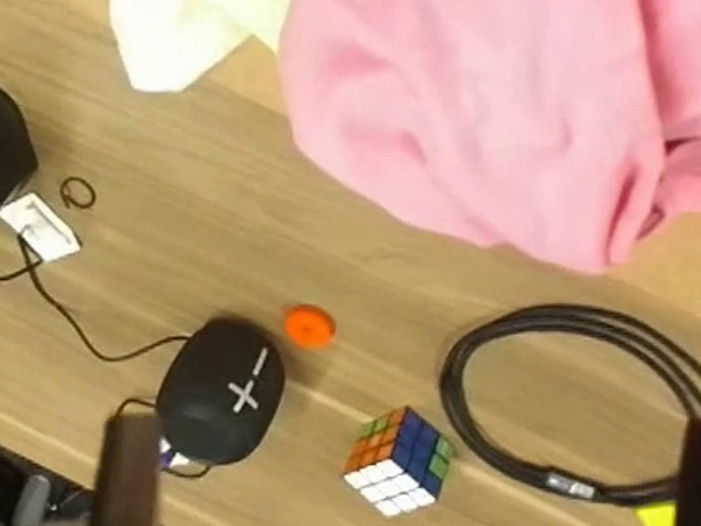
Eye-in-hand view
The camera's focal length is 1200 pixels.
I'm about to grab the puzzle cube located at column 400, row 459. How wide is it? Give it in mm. About 82 millimeters.
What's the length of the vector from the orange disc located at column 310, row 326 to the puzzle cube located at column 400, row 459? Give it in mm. About 133 millimeters.
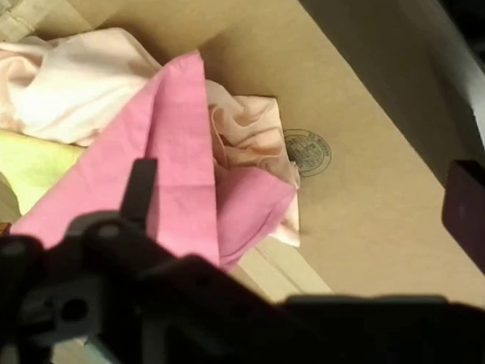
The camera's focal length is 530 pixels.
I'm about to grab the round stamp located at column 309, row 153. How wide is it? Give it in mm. About 33 millimeters.
